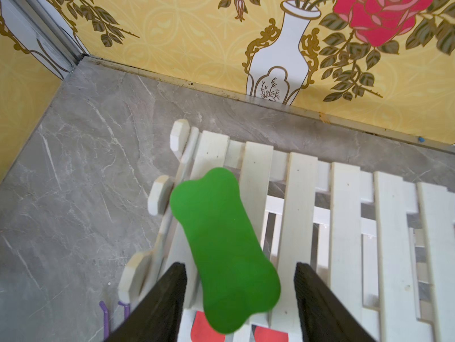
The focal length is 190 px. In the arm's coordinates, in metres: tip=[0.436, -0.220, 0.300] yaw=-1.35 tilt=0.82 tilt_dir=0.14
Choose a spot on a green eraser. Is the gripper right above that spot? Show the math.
Green eraser: pixel (216, 236)
Going straight down, the gripper lands at: (237, 273)
Offset right in the image ≈ -0.011 m
Offset up in the image ≈ 0.017 m
Image right, in the arm's axes = (cos(yaw), sin(yaw)) = (cos(-1.35), sin(-1.35)) = (0.219, -0.976)
Image up, in the arm's axes = (-sin(yaw), cos(yaw)) = (0.976, 0.219)
Move = offset right · image right + offset up · image up = -0.011 · (0.219, -0.976) + 0.017 · (0.976, 0.219) = (0.014, 0.014) m
New position = tip + move = (0.436, -0.220) + (0.014, 0.014) = (0.450, -0.206) m
Distance to move = √(0.014² + 0.014²) = 0.01980 m
Lined up (within 0.02 m)? 0.01980 < 0.02, so yes
